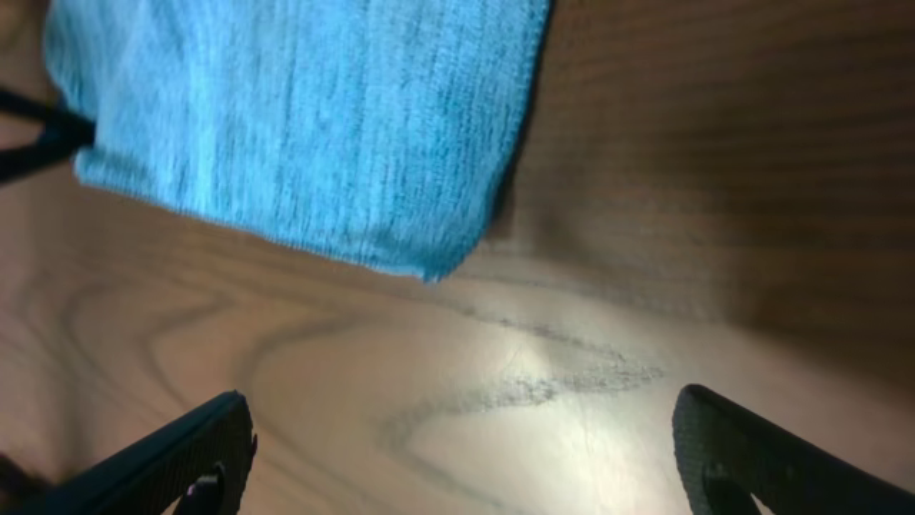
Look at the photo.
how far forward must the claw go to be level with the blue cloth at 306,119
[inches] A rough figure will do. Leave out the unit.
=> 4
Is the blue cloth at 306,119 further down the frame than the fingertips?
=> no
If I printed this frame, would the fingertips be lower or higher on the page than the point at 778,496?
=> higher
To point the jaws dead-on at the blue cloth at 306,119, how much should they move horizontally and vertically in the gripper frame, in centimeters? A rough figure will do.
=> 6 to the left, then 5 up
